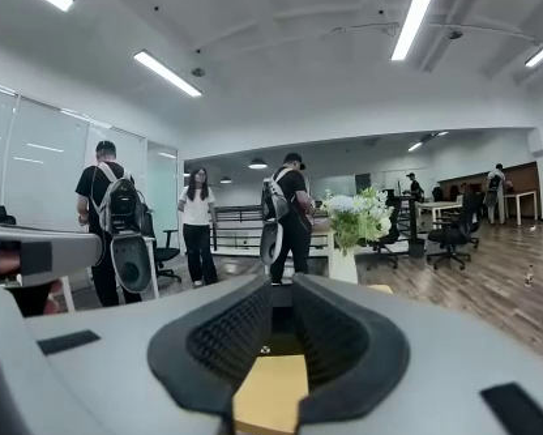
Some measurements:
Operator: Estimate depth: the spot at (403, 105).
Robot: 2.73 m
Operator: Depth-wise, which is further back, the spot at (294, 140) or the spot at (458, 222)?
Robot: the spot at (294, 140)
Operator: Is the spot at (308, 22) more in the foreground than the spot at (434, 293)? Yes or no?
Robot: no
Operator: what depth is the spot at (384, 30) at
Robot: 1.50 m
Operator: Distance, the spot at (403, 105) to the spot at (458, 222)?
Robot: 2.20 m
